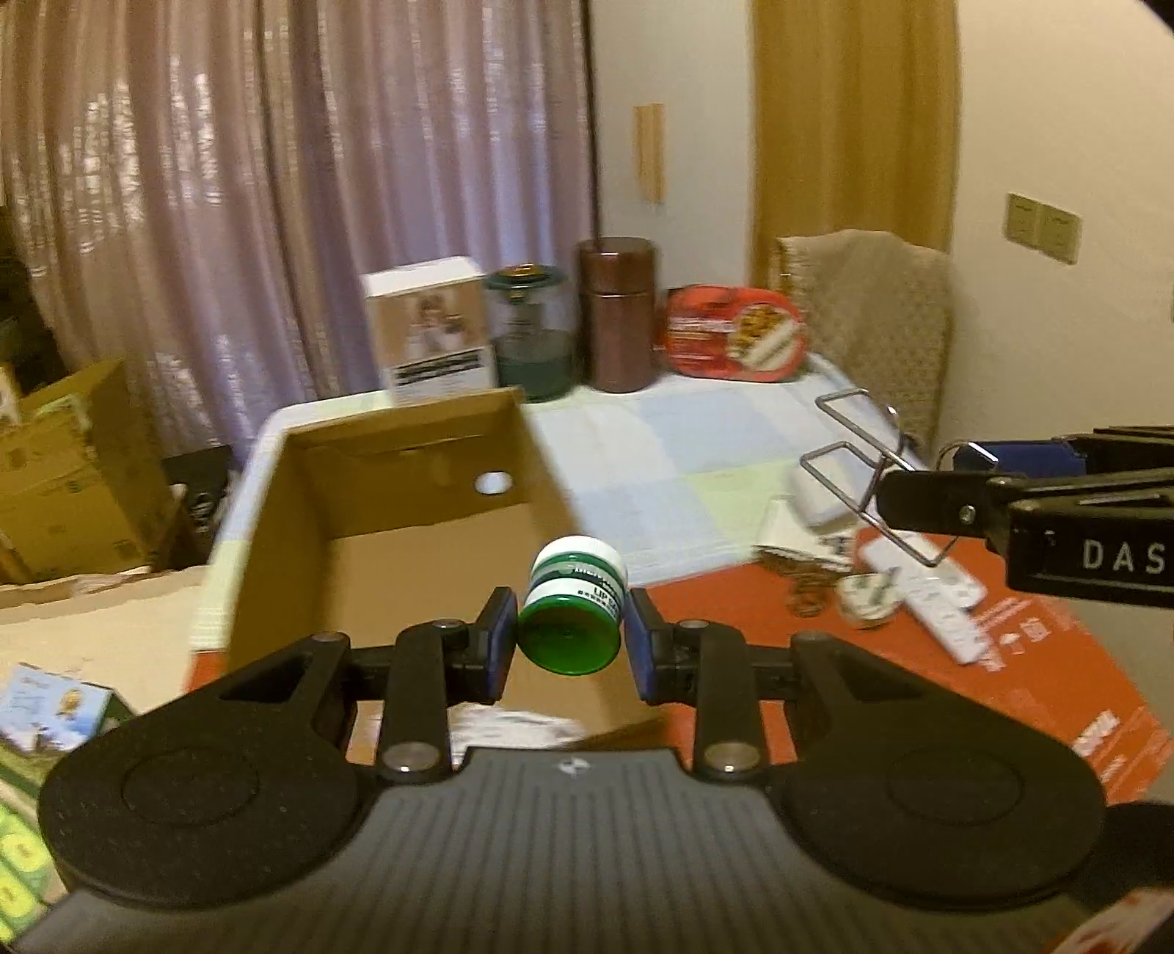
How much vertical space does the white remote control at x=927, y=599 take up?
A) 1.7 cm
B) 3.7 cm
A
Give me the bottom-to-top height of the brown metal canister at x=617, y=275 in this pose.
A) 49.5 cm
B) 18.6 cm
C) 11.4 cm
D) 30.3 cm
B
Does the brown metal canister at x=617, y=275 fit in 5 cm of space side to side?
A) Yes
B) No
B
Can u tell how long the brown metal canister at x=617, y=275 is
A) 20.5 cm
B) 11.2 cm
A
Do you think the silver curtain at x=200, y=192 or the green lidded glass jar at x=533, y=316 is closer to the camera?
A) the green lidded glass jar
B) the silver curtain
A
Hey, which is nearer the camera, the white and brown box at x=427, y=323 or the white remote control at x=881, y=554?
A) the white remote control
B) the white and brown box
A
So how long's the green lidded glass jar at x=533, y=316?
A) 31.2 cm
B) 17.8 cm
B
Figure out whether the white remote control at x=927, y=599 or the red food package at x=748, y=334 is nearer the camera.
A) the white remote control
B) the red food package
A
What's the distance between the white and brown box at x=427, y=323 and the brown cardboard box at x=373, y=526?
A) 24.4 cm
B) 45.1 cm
A
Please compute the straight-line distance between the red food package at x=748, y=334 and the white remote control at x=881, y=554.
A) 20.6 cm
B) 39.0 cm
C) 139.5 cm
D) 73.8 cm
B
